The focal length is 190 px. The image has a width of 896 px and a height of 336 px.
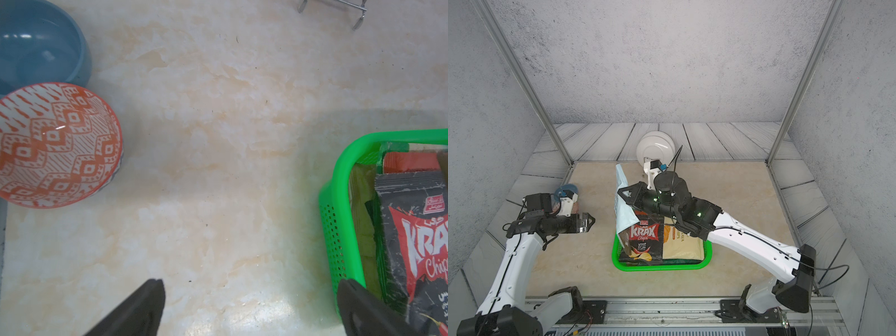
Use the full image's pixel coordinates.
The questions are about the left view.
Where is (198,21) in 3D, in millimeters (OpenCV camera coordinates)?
(-35, -209, 302)

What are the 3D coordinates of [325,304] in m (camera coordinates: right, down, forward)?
(0.139, 0.175, 0.234)

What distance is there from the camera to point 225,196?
0.826 feet

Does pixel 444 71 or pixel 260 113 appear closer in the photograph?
pixel 260 113

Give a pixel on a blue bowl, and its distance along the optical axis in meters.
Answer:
(28, 49), 0.255 meters

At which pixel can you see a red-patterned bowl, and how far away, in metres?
(49,145), 0.226 metres

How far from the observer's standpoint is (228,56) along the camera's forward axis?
0.29m

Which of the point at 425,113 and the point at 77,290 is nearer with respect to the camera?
the point at 77,290

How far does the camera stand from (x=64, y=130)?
0.761ft

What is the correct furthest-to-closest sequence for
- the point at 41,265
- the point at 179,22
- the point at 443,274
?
the point at 179,22, the point at 41,265, the point at 443,274

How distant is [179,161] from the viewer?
0.26 metres

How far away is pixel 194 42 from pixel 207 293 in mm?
326

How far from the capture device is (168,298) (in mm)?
222

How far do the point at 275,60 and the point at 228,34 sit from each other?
0.08 m

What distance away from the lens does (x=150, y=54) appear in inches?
11.15

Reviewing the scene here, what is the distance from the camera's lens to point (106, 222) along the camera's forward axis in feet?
0.77

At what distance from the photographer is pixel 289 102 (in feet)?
0.95

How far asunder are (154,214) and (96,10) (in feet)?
0.90

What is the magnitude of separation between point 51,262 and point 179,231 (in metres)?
0.13
